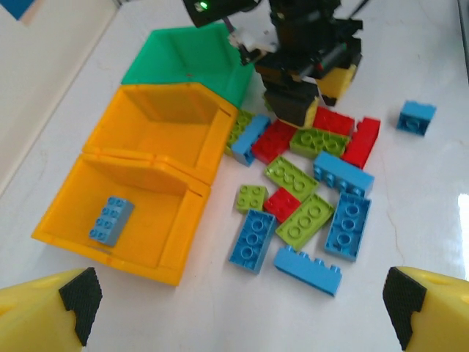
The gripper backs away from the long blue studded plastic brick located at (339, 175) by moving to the left.
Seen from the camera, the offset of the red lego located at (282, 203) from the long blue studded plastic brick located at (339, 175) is 6cm left, 3cm down and 2cm forward.
